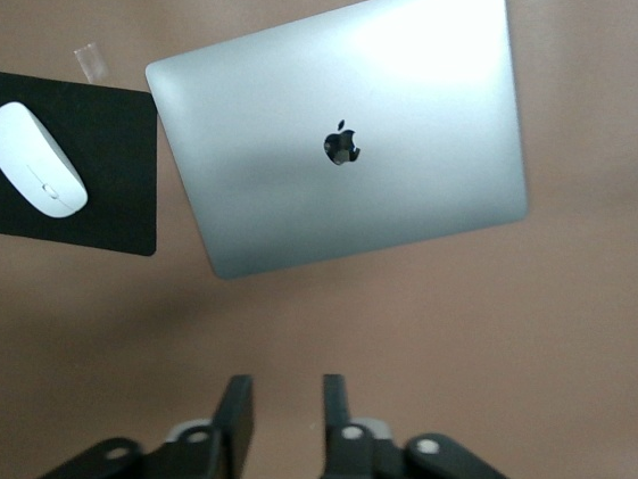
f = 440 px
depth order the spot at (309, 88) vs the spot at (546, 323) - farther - The spot at (546, 323).
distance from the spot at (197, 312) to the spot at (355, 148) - 9.4 inches.
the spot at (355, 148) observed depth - 15.3 inches.
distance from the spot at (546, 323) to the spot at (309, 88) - 12.8 inches.
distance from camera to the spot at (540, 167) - 15.3 inches.
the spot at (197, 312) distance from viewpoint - 18.4 inches.
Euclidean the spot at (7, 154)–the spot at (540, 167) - 19.1 inches.
